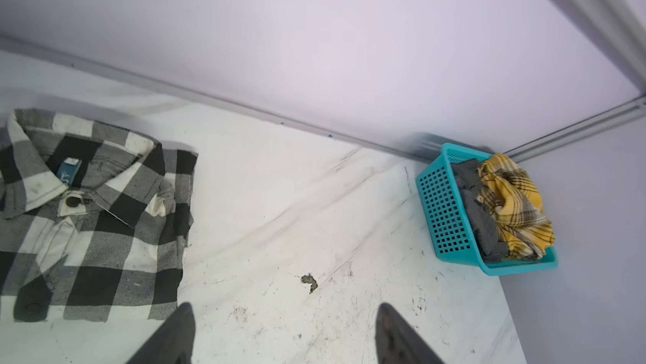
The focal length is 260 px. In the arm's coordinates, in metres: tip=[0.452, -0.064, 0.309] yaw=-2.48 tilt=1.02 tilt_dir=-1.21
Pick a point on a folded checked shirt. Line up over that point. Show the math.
Folded checked shirt: pixel (57, 223)
Going straight down, the gripper lands at: (185, 319)
Offset right in the picture ≈ -0.146 m
Offset up in the picture ≈ 0.084 m
Picture right, in the arm's axes = (cos(yaw), sin(yaw)) = (cos(-2.48), sin(-2.48)) = (-0.789, -0.614)
Picture up, in the arm's axes = (-sin(yaw), cos(yaw)) = (0.614, -0.789)
Move = offset right · picture right + offset up · picture up = -0.146 · (-0.789, -0.614) + 0.084 · (0.614, -0.789) = (0.167, 0.023) m
New position = tip + move = (0.452, -0.064) + (0.167, 0.023) = (0.619, -0.041) m
Distance to move = √(0.167² + 0.023²) = 0.169 m
Lined up to begin with (within 0.02 m)? 0.169 ≥ 0.02, so no
